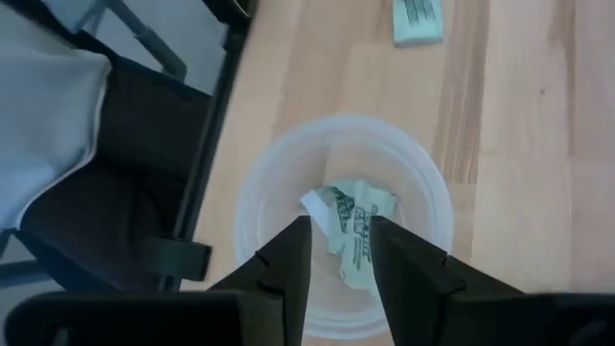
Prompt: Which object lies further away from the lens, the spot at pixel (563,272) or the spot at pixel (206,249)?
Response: spot at pixel (206,249)

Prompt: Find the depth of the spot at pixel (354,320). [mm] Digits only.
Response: 184

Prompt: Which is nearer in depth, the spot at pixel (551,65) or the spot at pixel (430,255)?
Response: spot at pixel (430,255)

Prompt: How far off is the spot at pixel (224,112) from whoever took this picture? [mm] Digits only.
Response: 257

